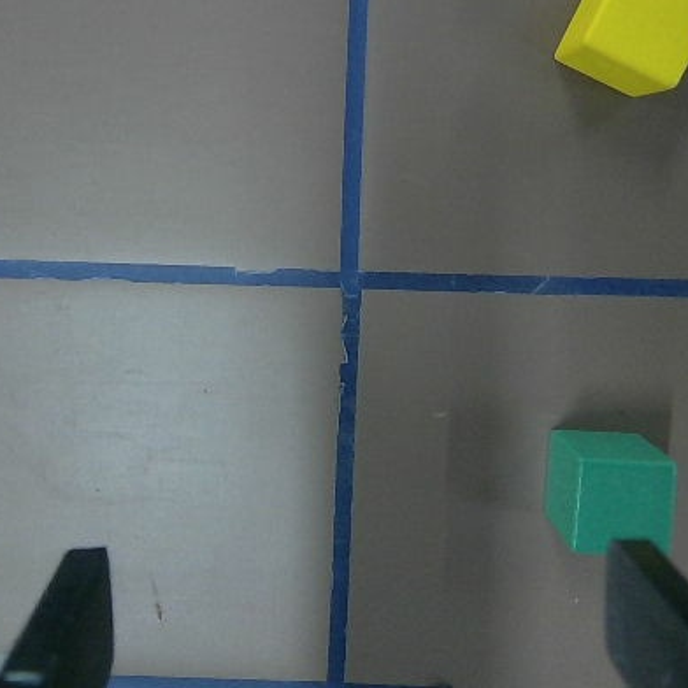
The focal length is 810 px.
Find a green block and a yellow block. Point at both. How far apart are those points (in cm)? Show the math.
Green block: pixel (609, 481), depth ≈ 40.1 cm
Yellow block: pixel (637, 28), depth ≈ 37.8 cm
Offset across the image ≈ 21.7 cm
Depth offset = 40.1 - 37.8 = 2.3 cm
Distance = √(offset across the image² + depth offset²) = √(21.7² + 2.3²) = 21.8 cm
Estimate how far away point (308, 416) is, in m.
0.452
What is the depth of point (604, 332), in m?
0.444
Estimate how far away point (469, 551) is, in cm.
45.9
